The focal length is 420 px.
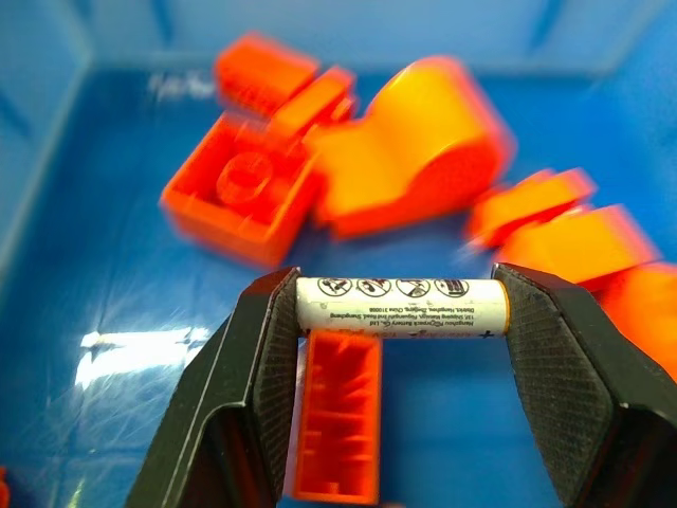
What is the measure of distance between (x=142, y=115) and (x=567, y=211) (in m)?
0.153

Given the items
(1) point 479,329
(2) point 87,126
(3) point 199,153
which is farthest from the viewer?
(2) point 87,126

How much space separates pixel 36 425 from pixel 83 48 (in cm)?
14.0

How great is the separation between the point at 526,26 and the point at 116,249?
0.583 feet

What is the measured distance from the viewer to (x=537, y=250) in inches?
4.42

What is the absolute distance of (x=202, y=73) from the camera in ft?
0.560

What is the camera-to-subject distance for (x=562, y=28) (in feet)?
0.557

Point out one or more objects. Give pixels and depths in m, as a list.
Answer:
- batteries [400,306]: 0.097 m

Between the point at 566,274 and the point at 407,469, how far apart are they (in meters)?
0.064

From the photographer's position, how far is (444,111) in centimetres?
11.9

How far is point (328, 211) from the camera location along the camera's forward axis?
126 mm

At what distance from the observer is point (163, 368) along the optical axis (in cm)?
11.6

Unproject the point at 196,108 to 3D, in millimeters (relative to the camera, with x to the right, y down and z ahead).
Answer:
(-54, -56, 161)

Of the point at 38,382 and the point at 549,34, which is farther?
the point at 549,34

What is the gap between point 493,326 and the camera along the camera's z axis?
0.318ft

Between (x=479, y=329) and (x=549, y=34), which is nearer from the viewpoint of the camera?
(x=479, y=329)

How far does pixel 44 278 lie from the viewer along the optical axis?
12.6cm

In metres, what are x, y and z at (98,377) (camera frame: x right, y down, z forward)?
(-0.065, 0.034, 0.114)
